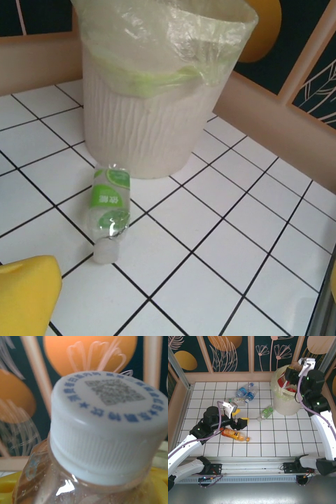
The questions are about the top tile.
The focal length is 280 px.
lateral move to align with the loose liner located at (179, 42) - Left by 0.018 m.
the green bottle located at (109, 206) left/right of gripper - Left.
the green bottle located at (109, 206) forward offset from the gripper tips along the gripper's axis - 0.254 m.
